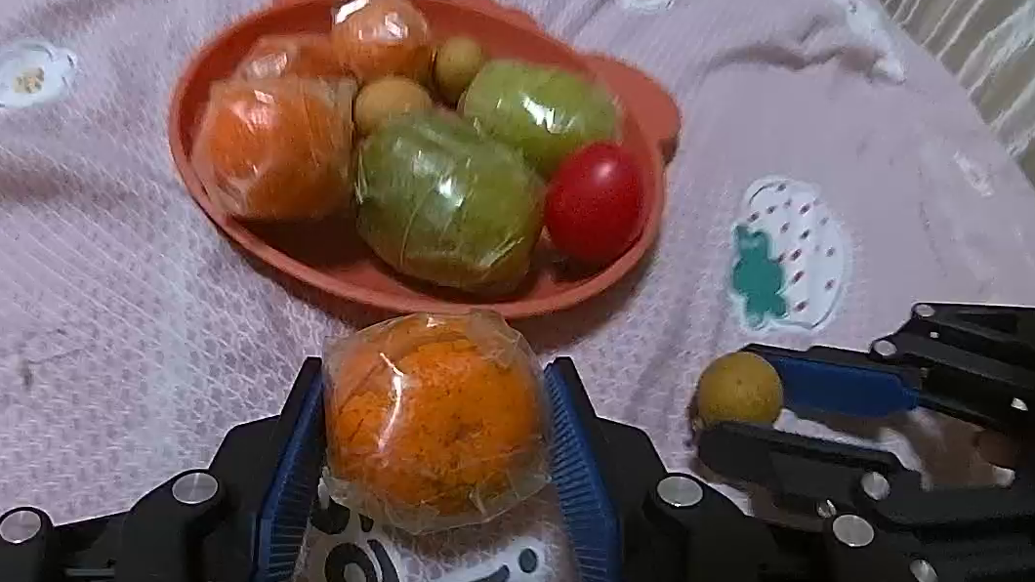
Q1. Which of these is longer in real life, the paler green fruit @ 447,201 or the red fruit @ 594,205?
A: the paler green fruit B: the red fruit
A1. A

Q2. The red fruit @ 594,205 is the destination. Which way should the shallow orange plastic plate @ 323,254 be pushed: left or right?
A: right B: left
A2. A

